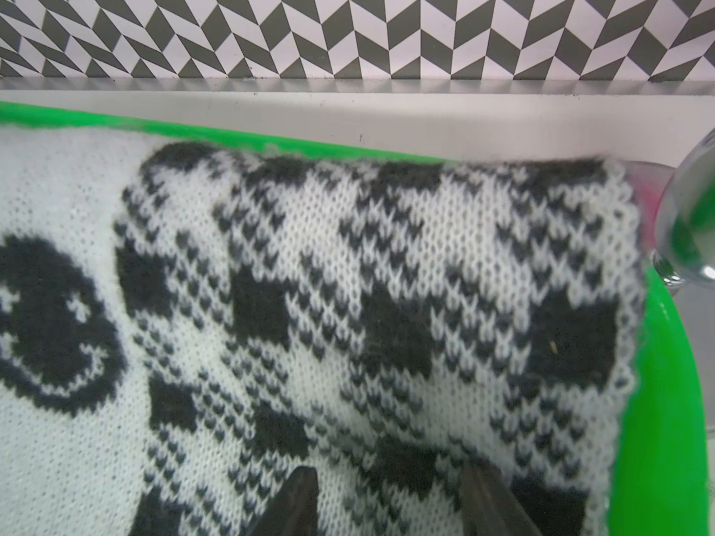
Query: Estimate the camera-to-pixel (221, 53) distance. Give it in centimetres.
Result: 27.8
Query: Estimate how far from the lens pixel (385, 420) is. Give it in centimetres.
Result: 8.9
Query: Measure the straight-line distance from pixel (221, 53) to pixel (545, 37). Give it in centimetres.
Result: 24.3
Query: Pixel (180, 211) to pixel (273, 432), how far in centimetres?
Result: 7.0
